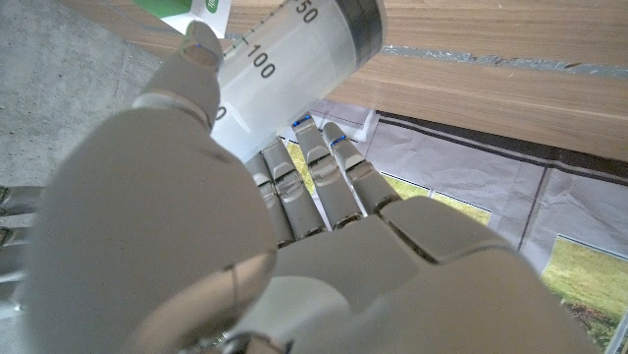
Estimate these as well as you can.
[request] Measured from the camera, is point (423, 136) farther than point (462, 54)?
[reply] yes
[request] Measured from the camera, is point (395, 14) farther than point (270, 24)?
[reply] yes
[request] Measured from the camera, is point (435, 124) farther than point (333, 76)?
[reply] yes
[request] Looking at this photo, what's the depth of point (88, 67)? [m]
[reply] 0.59 m from the camera.
